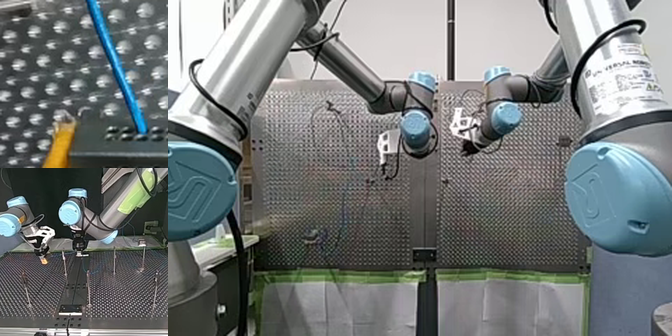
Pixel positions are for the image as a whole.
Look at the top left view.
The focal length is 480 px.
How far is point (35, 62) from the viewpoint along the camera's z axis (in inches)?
14.48

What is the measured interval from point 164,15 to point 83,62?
70 millimetres

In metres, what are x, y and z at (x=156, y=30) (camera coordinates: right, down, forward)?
(0.048, -0.036, 0.321)

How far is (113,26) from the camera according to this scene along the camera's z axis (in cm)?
33.4

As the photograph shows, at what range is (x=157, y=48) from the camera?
12.72 inches

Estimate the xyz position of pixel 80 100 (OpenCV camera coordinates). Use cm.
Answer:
(-0.3, 1.2, 35.9)

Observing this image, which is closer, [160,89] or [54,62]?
[160,89]

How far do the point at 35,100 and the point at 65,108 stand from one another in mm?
25

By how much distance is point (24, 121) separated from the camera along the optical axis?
385 mm

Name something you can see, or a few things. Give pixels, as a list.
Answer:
- grey connector (156, 157)

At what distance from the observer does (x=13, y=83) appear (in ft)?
1.248

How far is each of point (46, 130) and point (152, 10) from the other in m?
0.128

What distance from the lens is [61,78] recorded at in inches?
14.23

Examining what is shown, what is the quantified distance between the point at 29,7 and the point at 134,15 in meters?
0.080

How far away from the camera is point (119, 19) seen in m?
0.330

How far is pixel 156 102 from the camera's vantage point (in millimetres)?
333
